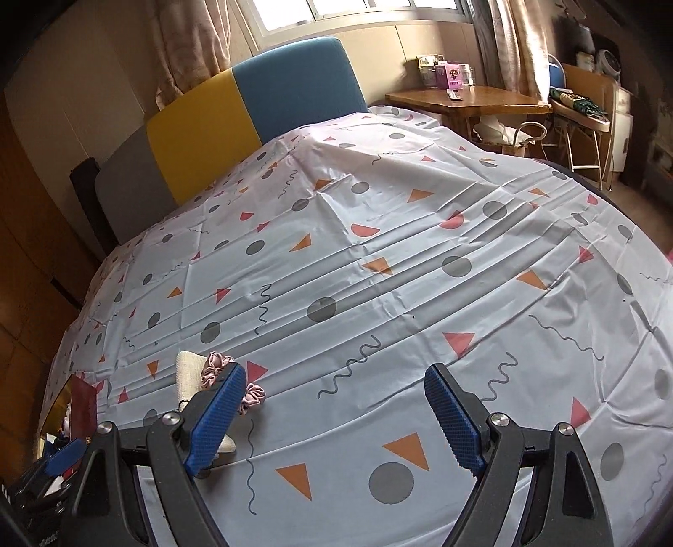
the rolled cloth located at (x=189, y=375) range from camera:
0.205 m
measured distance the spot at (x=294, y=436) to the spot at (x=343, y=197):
0.319 m
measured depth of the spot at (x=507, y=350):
0.172 m
